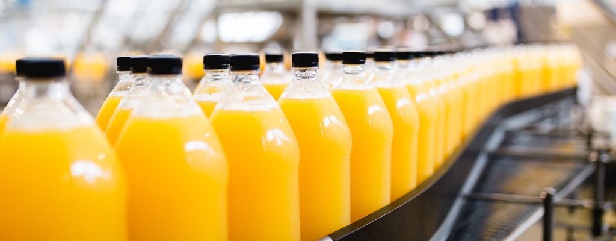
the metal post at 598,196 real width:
2 centimetres
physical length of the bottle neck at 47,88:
4 centimetres
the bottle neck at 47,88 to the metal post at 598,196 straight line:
113 centimetres
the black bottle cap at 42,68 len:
4 centimetres
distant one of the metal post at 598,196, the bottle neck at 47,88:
the metal post
